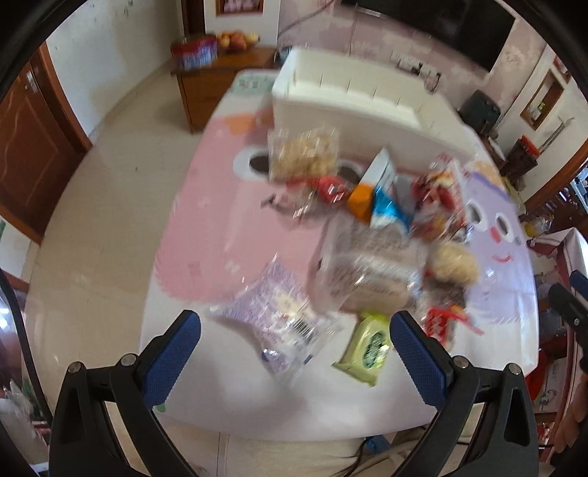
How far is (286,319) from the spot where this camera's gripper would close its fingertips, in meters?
0.060

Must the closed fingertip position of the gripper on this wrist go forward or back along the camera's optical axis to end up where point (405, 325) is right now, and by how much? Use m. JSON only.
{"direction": "back", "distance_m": 0.038}

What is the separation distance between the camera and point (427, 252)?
231 mm

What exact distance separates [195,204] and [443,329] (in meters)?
0.333

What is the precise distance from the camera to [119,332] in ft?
2.459

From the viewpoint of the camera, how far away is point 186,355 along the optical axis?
88mm

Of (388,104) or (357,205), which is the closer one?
(357,205)

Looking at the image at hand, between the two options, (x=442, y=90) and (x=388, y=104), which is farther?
(x=442, y=90)

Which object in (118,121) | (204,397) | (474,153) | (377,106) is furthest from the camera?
(118,121)

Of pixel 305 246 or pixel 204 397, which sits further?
pixel 305 246

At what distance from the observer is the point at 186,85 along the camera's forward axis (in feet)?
2.870

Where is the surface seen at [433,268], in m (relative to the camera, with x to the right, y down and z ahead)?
(0.158, 0.022, 0.218)

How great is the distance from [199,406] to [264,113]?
0.435 metres

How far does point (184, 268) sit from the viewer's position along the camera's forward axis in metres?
0.231

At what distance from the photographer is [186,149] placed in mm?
1168

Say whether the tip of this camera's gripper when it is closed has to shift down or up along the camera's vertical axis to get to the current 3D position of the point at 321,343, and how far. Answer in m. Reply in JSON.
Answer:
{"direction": "down", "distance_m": 0.060}

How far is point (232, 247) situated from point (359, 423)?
9.45 inches

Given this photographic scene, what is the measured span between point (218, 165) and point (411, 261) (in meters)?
0.273

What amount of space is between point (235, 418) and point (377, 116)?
371 mm

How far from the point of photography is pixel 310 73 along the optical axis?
36.9 centimetres

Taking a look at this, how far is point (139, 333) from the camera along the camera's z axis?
30.17 inches

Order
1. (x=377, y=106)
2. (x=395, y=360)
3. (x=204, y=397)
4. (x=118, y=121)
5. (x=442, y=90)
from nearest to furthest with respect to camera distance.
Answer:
(x=204, y=397), (x=395, y=360), (x=377, y=106), (x=442, y=90), (x=118, y=121)

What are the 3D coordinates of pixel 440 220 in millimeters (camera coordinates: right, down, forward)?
(172, -33, 222)

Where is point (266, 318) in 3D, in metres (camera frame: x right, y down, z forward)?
(-0.022, 0.059, 0.182)

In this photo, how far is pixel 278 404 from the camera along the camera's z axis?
0.183 metres

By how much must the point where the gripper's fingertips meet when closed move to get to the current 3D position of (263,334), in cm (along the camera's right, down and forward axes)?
(-2.4, 3.7, 4.7)

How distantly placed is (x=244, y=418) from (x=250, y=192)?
26.0cm
